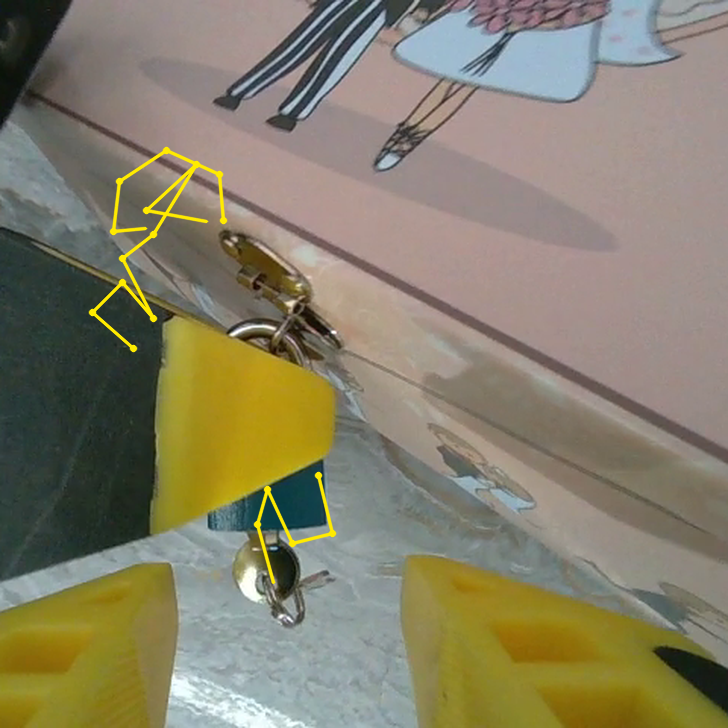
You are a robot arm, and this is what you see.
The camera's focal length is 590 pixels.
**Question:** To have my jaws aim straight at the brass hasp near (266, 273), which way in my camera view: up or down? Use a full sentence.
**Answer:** The gripper, to aim squarely at the brass hasp near (266, 273), must move in the image up.

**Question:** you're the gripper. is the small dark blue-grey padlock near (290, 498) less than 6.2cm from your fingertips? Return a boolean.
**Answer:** true

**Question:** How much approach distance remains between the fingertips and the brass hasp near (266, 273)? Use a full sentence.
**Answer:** Depth-wise, along the approach, the brass hasp near (266, 273) lies in front of the fingers by 4.4cm.

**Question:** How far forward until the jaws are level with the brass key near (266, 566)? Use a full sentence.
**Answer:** The approach-axis offset between the TCP and the brass key near (266, 566) is 2.3cm.

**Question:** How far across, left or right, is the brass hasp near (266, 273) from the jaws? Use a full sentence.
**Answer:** The left/right gap between the gripper fingers and the brass hasp near (266, 273) measures 0.4cm left.

